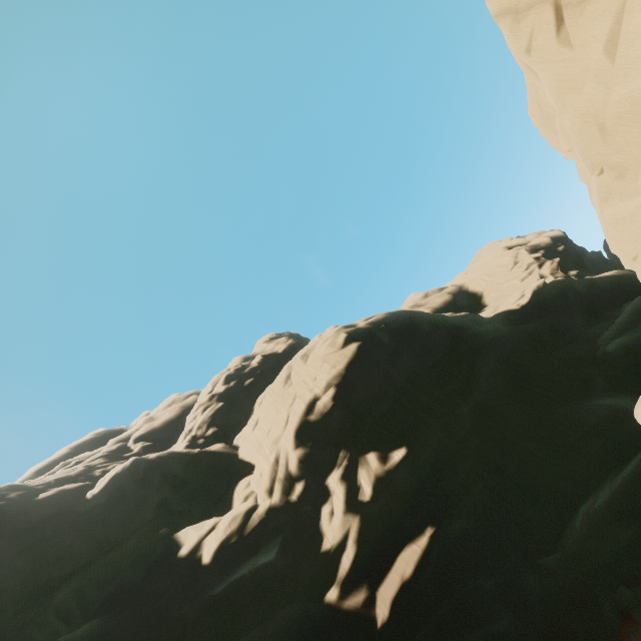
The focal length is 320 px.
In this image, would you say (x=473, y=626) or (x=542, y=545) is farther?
(x=542, y=545)

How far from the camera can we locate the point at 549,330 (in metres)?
44.0

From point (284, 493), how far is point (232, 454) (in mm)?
15093

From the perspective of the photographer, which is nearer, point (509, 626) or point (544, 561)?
point (509, 626)

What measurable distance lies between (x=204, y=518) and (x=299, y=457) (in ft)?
48.9

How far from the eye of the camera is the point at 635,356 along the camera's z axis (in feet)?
109

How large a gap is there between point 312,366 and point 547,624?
93.1 ft

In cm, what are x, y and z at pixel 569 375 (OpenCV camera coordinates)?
(2825, 620, 3638)

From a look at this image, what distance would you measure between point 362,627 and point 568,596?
1409cm

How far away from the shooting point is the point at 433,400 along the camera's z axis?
114ft

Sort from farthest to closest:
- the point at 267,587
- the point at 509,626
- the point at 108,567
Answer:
the point at 108,567
the point at 267,587
the point at 509,626

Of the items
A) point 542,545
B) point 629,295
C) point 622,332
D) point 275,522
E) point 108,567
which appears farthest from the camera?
point 629,295

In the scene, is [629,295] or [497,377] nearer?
[497,377]

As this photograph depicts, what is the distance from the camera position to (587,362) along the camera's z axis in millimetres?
38031

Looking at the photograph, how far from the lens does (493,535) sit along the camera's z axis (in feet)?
82.7

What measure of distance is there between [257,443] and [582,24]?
42375mm

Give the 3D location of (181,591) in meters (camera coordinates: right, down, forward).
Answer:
(-12.46, 24.33, 28.78)

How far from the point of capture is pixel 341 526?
90.6ft

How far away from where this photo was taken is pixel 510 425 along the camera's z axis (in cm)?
3212

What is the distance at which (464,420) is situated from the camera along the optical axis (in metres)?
33.5

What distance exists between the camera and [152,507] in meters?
42.7

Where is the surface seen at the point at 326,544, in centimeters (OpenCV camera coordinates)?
(46, 1888, 2703)

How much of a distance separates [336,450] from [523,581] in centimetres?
1679
